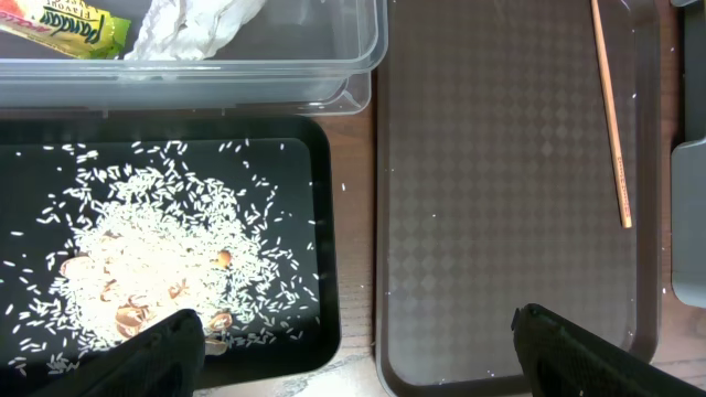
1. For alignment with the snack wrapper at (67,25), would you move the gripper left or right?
Left
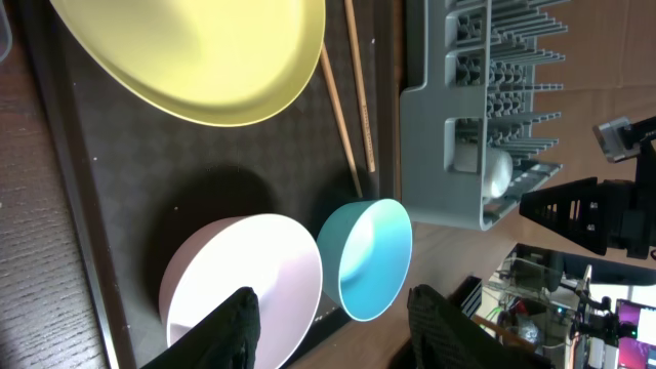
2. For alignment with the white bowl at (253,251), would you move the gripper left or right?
Left
